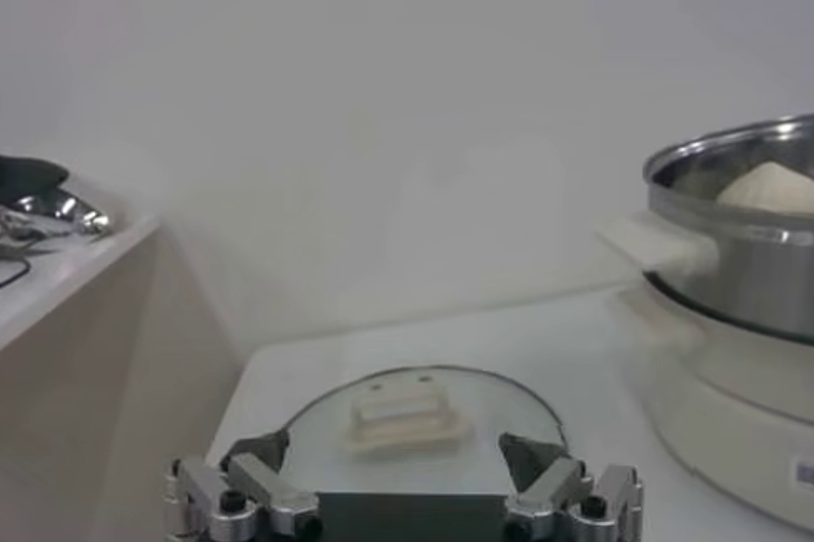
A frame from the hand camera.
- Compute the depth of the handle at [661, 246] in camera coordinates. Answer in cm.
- Looks like 34.0 cm.
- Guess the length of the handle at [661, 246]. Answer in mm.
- close to 72 mm
